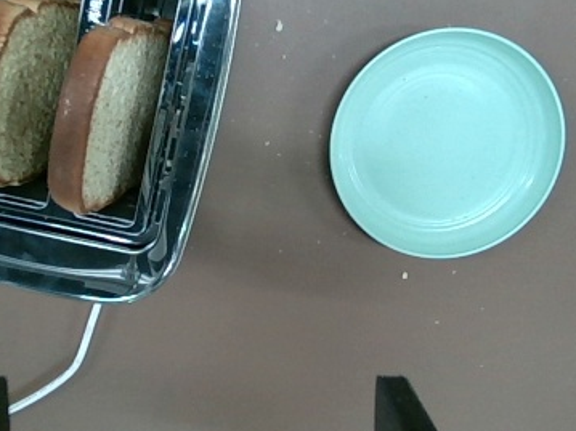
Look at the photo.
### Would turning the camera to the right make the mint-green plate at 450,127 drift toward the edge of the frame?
no

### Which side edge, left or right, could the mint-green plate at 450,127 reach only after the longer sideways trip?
left

